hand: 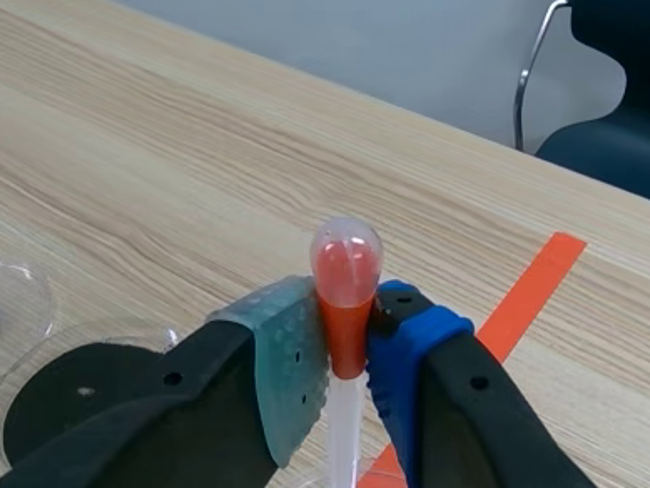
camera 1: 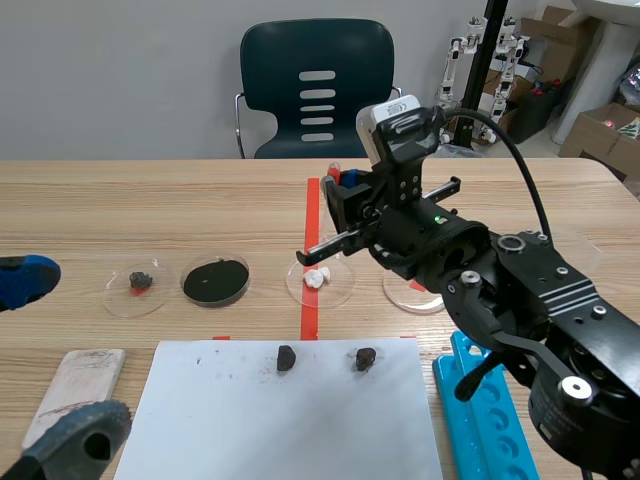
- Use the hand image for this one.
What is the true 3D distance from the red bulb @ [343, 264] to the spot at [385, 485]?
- Roughly 0.184m
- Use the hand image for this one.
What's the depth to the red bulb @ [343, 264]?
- Roughly 0.107m
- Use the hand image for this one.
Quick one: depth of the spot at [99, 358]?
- Roughly 0.325m
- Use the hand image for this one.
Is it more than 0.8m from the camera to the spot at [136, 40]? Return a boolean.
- False
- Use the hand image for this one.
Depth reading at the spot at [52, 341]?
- Roughly 0.336m
